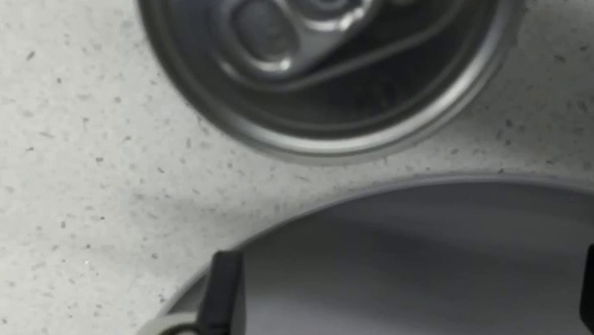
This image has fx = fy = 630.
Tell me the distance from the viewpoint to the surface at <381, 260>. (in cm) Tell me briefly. Depth: 23.0 cm.
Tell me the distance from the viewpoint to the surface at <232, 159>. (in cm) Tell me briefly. Depth: 21.6 cm.
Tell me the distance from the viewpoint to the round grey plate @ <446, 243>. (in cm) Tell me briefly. Depth: 22.5 cm.
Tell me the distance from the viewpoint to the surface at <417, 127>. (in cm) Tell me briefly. Depth: 9.8 cm.
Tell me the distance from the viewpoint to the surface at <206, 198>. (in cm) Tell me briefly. Depth: 22.3 cm.
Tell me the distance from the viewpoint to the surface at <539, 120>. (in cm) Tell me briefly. Depth: 20.7 cm.
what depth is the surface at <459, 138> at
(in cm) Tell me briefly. Maybe 21.1 cm.
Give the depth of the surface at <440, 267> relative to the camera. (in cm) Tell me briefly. Roughly 23.0 cm from the viewpoint.
